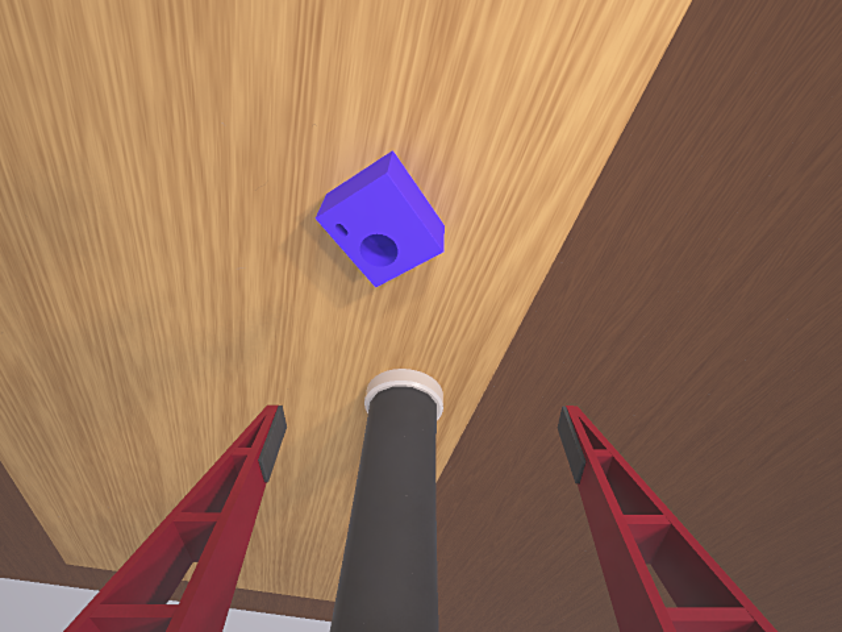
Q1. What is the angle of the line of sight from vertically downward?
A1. 40 deg

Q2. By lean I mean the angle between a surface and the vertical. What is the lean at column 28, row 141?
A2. 90 deg

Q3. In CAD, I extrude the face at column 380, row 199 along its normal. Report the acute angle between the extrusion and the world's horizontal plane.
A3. 90 deg

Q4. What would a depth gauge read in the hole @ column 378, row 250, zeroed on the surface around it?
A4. 3.0 cm

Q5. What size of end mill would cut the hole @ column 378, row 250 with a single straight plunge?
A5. 3.0 cm

